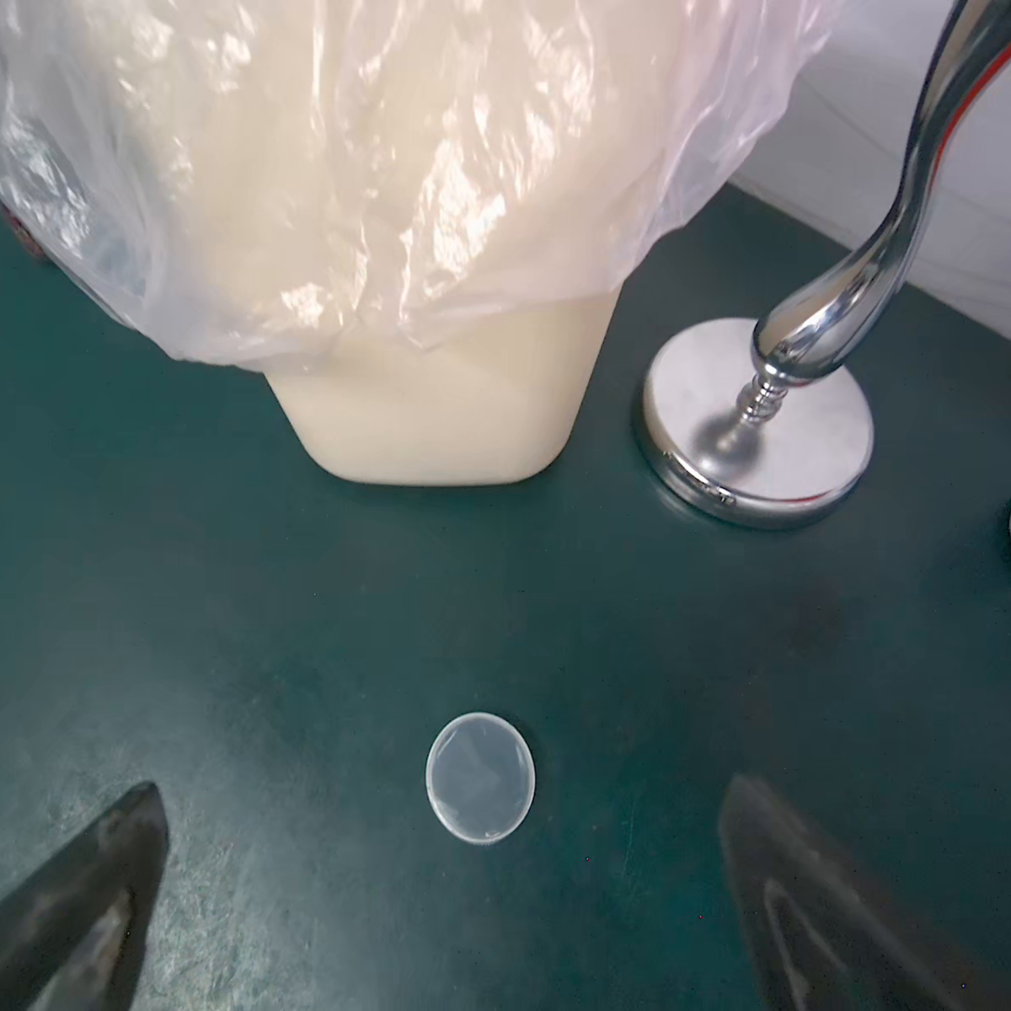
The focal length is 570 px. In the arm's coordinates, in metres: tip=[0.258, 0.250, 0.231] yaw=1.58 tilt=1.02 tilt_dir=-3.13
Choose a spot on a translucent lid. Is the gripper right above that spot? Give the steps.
Translucent lid: at (479, 763)
Going straight down, the gripper lands at: (449, 850)
Offset right in the image ≈ 0.016 m
Offset up in the image ≈ 0.038 m
Image right, in the arm's axes = (cos(yaw), sin(yaw)) = (cos(1.58), sin(1.58)) = (-0.009, 1.000)
Image up, in the arm's axes = (-sin(yaw), cos(yaw)) = (-1.000, -0.009)
Move = offset right × image right + offset up × image up = 0.016 × (-0.009, 1.000) + 0.038 × (-1.000, -0.009) = (-0.038, 0.016) m
Goal = tip + move = (0.258, 0.250) + (-0.038, 0.016) = (0.220, 0.266) m
Distance to move = √((-0.038)² + 0.016²) = 0.041 m
Lined up (within 0.02 m)? 0.041 ≥ 0.02, so no
